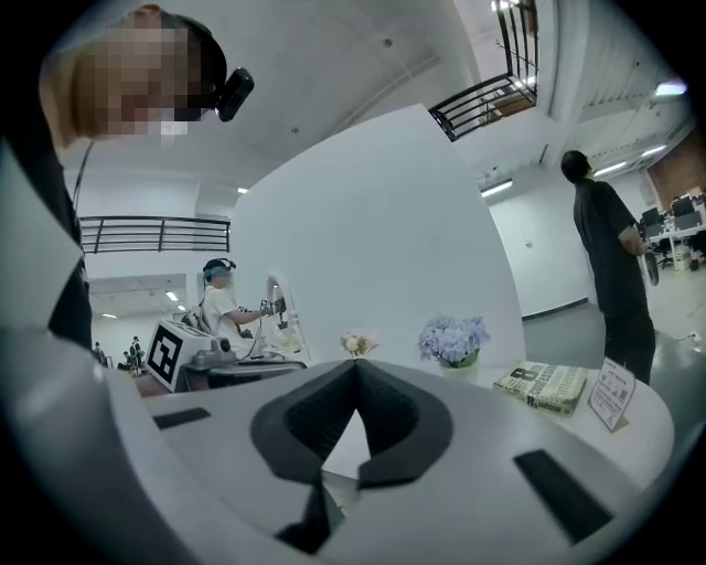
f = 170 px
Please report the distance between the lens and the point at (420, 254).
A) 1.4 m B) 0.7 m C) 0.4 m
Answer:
B
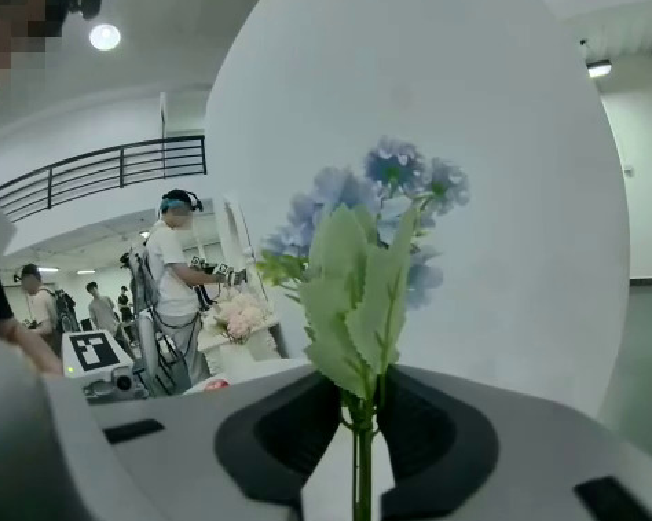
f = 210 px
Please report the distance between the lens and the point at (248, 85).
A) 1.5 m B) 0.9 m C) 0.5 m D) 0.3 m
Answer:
B
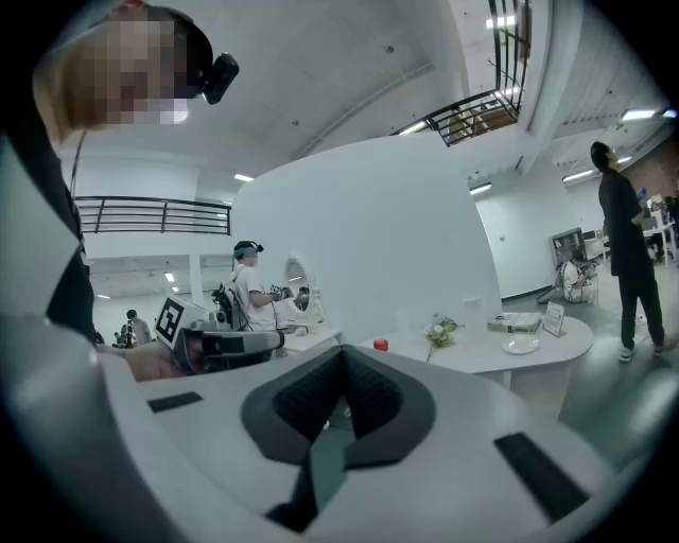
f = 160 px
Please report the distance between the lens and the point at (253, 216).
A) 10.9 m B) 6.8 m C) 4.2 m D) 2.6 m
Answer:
D
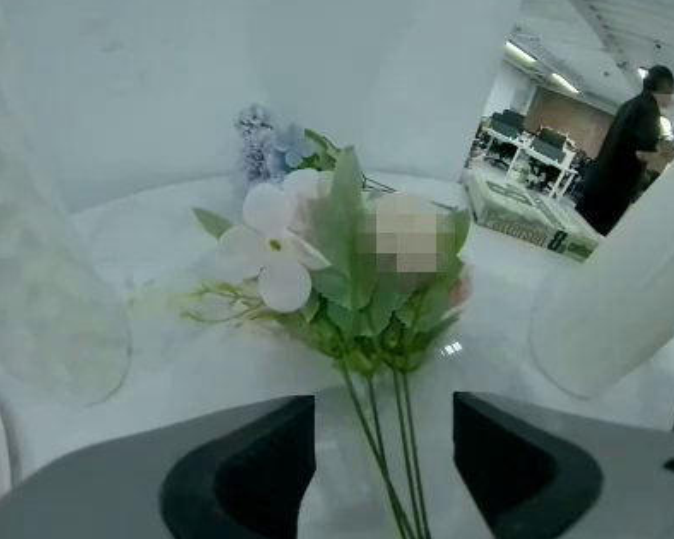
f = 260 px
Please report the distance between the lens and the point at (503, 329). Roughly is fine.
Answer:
0.2 m.
